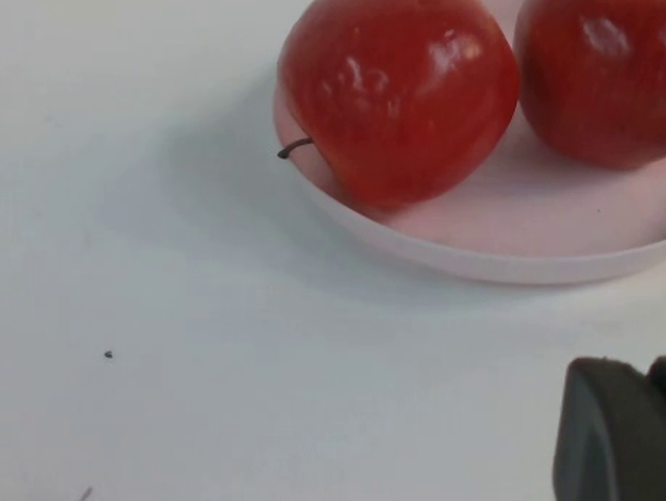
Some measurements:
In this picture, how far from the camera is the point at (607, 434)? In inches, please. Maybe 3.6 inches.
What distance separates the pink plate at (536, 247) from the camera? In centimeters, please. 31.0 centimeters.
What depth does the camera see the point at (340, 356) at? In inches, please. Looks like 11.0 inches.
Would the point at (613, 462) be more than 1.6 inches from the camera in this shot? yes
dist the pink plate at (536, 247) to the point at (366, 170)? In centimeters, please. Around 7.1 centimeters.
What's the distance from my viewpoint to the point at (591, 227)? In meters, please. It's about 0.316 meters away.
